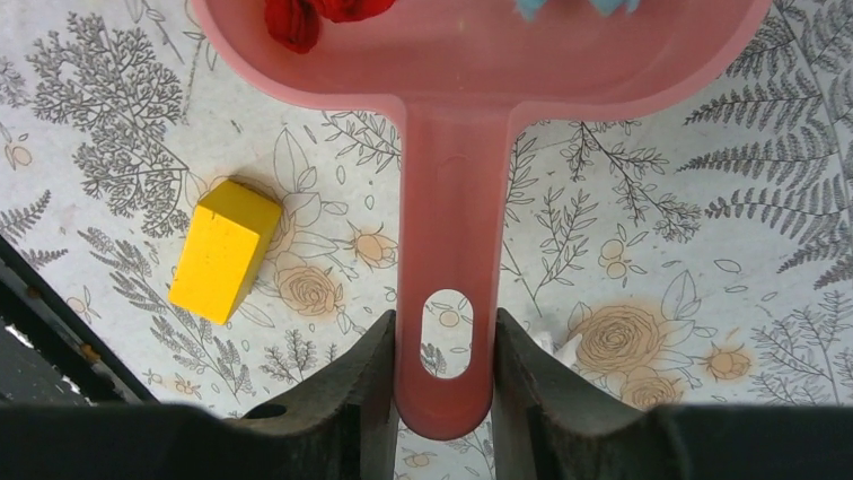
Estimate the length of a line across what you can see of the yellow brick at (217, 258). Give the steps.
Physical size ≈ 5.5 cm
Endpoints: (195, 313), (247, 189)
Size in the image = √((247 - 195)² + (313 - 189)²) = 134 px
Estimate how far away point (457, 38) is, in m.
0.14
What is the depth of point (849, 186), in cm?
18.4
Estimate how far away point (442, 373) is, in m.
0.24
